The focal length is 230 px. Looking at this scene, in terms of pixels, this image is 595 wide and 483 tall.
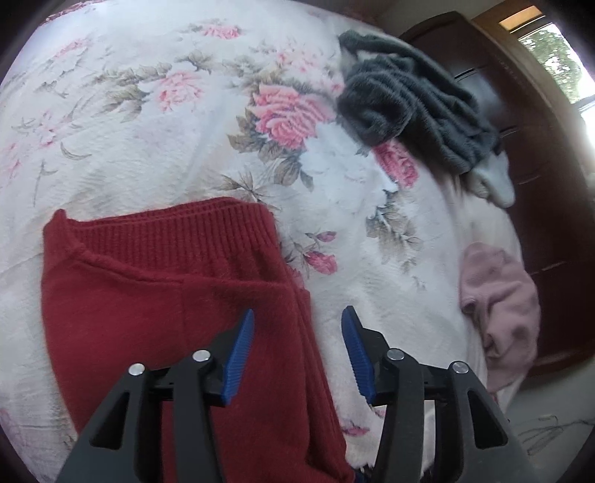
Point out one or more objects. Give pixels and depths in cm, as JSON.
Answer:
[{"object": "grey garment", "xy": [413, 107], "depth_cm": 32.2}, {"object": "red sweater", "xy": [156, 297], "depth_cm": 15.0}, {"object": "bed", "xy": [148, 123], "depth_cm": 19.8}]

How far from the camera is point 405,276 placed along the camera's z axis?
28.8 cm

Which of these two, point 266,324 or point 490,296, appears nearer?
point 266,324

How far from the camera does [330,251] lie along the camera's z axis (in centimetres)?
24.1

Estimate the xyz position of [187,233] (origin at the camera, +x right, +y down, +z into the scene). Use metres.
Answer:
(-0.094, -0.016, 0.180)

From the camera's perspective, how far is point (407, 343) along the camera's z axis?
266mm

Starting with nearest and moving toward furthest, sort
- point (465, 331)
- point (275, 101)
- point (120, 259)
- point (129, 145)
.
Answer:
point (120, 259), point (129, 145), point (275, 101), point (465, 331)

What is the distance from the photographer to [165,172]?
196mm

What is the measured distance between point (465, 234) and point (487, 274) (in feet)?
0.329

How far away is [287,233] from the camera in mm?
228

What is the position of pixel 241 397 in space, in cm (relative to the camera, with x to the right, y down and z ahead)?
(-4.3, 11.2, 14.8)

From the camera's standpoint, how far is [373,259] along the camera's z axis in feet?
0.875

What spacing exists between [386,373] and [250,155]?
0.241 m

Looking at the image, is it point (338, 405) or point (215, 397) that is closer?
point (215, 397)

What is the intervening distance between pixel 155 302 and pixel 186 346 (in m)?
0.041

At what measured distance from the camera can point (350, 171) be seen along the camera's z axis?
28.8cm

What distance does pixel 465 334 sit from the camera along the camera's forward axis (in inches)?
13.46

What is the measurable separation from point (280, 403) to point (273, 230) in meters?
0.150
